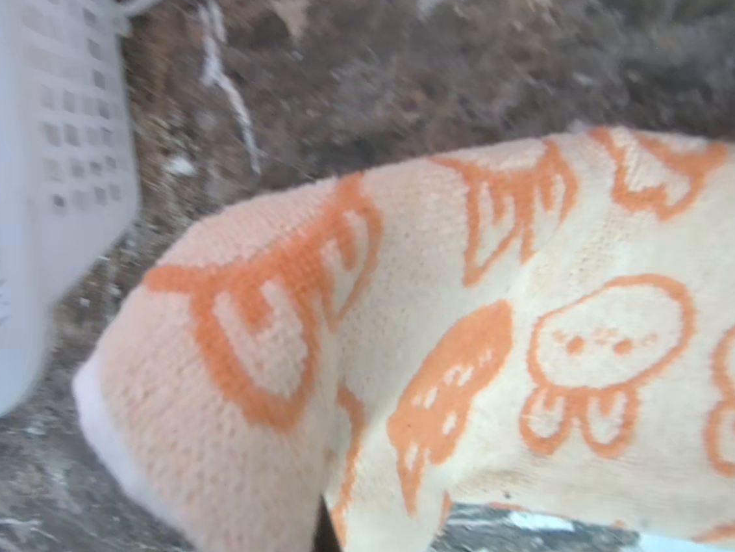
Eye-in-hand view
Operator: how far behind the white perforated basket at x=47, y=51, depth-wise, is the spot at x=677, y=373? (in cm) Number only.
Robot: 4.1
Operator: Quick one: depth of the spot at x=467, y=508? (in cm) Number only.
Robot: 21.8
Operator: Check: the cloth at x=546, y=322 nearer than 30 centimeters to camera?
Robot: yes
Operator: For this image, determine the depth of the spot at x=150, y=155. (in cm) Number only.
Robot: 19.1
